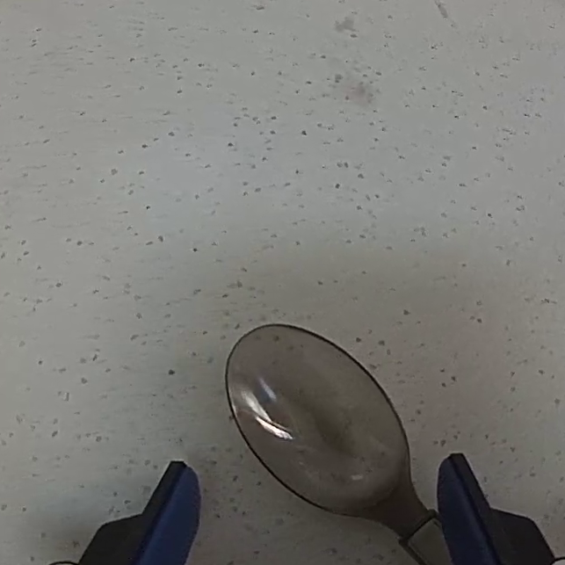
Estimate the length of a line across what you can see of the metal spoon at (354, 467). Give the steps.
Physical size ~ 2.9 cm
Endpoints: (315, 506), (401, 421)
Size in pixels = sqrt((401 - 315)**2 + (506 - 421)**2) = 121 px
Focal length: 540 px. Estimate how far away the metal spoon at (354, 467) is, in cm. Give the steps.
Distance from the camera = focal length * physical size / size in pixels = 540 * 2.9 / 121 = 12.9 cm
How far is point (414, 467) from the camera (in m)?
0.135
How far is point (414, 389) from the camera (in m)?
0.140
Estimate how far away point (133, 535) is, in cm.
8.9
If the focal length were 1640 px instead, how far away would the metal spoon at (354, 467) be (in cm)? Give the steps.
Distance from the camera = focal length * physical size / size in pixels = 1640 * 2.9 / 121 = 39.3 cm
